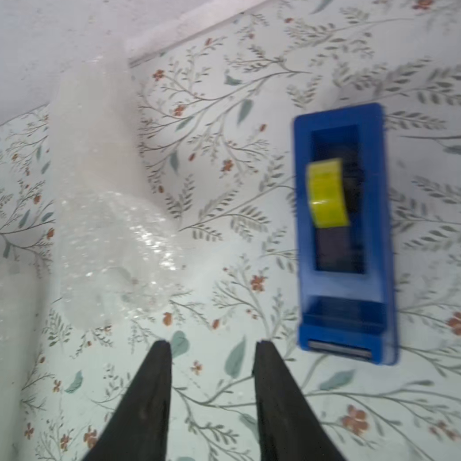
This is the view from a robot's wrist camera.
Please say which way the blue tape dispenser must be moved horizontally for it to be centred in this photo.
Left.
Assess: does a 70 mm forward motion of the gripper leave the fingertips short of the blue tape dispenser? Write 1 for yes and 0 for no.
1
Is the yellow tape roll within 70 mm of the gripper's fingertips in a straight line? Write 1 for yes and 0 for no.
0
